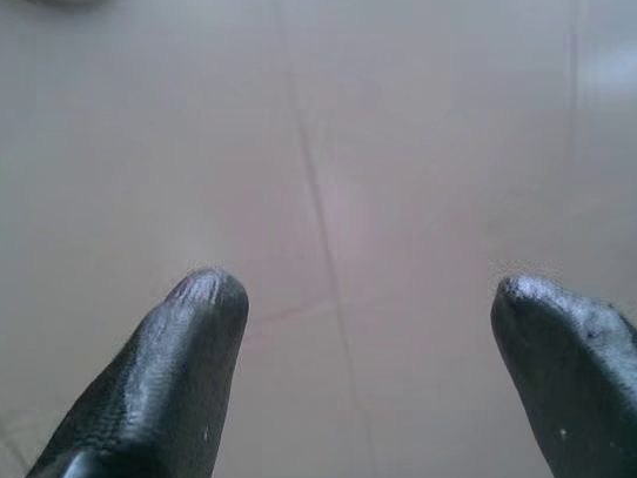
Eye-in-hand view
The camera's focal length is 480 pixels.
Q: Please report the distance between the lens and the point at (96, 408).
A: 0.061 m
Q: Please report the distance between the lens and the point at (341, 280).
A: 0.337 m
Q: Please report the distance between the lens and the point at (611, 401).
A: 0.063 m
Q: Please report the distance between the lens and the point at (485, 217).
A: 0.359 m
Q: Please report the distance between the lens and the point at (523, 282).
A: 0.093 m
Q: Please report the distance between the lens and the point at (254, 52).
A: 0.262 m
